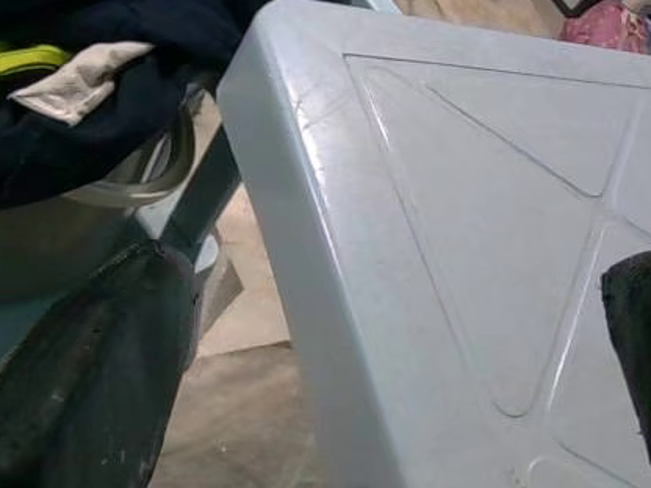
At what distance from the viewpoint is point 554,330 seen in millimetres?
194

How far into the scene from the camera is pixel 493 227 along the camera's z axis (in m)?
0.208

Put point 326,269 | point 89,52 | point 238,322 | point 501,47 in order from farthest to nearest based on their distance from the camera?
point 238,322, point 89,52, point 501,47, point 326,269

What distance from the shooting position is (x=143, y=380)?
83mm

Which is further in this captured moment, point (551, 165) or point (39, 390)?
point (551, 165)

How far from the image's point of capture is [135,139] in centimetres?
37.0

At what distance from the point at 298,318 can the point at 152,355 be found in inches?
4.03

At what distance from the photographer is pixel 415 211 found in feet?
0.648

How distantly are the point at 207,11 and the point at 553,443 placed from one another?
353 millimetres

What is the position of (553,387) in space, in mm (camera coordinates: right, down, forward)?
(67, 42, 182)

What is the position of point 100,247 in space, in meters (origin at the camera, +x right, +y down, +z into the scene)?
(-0.221, 0.004, 0.629)

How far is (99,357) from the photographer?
7.0cm

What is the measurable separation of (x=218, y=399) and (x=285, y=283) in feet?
2.556

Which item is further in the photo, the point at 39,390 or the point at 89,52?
the point at 89,52

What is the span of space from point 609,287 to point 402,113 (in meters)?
0.132

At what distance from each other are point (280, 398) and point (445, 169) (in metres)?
0.799

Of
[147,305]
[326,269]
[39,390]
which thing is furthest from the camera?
[326,269]

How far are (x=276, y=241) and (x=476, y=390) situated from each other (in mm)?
76

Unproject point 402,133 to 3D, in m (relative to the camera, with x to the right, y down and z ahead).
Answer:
(0.027, -0.038, 0.215)

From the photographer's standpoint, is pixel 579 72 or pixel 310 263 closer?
pixel 310 263

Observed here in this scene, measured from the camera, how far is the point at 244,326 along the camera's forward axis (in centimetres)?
99.4

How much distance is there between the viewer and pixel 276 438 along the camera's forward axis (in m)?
0.934

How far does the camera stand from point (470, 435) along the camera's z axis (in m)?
0.162
